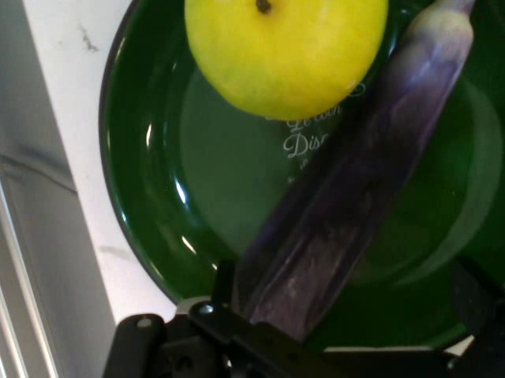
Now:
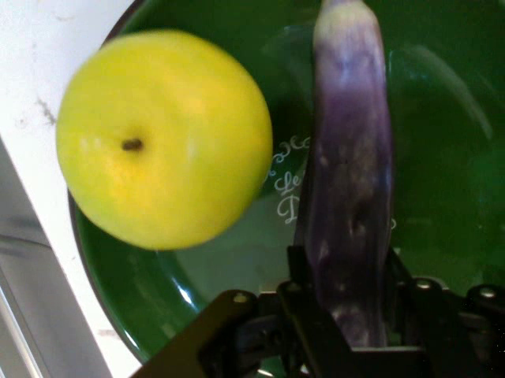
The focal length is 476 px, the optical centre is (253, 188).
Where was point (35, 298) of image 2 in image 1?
[33, 220]
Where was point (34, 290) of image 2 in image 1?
[32, 214]
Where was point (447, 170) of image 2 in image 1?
[437, 141]
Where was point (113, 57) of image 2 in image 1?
out of view
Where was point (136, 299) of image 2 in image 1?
[144, 217]
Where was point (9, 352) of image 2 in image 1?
[5, 262]
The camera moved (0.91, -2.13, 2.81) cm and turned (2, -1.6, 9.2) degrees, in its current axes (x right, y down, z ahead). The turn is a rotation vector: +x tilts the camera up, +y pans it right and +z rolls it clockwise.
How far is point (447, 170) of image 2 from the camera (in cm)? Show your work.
Match in image 1: (437, 141)
Lens distortion: small
Without the rotation = (437, 141) rotated by (-2, 1.6, -9.2) degrees = (443, 127)
Parallax in y = 127 - 170 = -43 px
Pixels from centre = 127 - 188 = -61 px
Depth = (focal length · move down - pixels from centre · move ahead) / parallax = (476 · (-2.13) - (-61) · 2.81) / (-43) = (-1013.88 - (-171.41)) / (-43) = -842.47 / (-43) = 19.6 cm
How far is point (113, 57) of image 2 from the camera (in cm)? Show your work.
Match in image 1: out of view, so can't triangulate
Depth ≈ 17.1 cm
